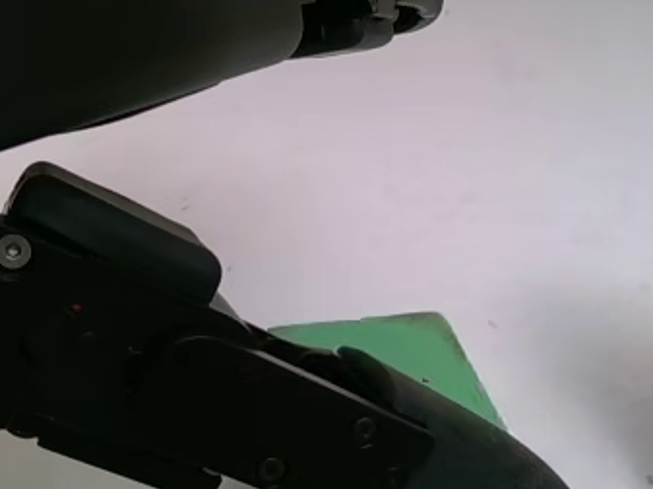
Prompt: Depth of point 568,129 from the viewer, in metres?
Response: 0.385 m.

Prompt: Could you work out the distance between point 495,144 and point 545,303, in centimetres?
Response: 11.1 cm.

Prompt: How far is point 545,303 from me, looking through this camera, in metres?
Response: 0.287 m.

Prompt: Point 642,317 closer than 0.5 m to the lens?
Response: Yes.

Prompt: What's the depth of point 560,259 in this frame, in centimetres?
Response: 30.7 cm.

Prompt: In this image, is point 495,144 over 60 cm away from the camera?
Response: No.

